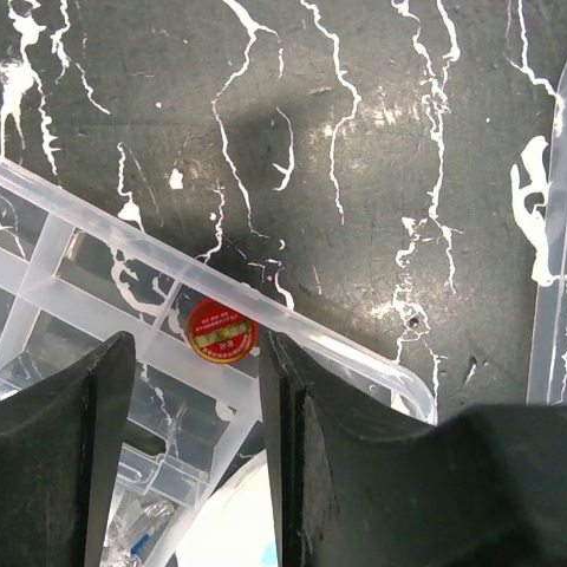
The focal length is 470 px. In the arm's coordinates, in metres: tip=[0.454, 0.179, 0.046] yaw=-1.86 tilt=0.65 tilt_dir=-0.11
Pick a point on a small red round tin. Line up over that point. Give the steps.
Small red round tin: at (221, 331)
Spot straight below the gripper: (205, 320)
Error right in the picture ≈ 0.005 m
Error up in the picture ≈ -0.004 m
Picture right, in the arm's axes = (cos(yaw), sin(yaw)) = (cos(-1.86), sin(-1.86)) = (-0.285, -0.958)
Picture up, in the arm's axes = (-sin(yaw), cos(yaw)) = (0.958, -0.285)
Move = error right × picture right + error up × picture up = 0.005 × (-0.285, -0.958) + (-0.004) × (0.958, -0.285) = (-0.005, -0.004) m
New position = tip + move = (0.454, 0.179) + (-0.005, -0.004) = (0.449, 0.175) m
Length of the move = √((-0.005)² + (-0.004)²) = 0.006 m
Lined up to begin with (within 0.02 m)? 0.006 < 0.02, so yes
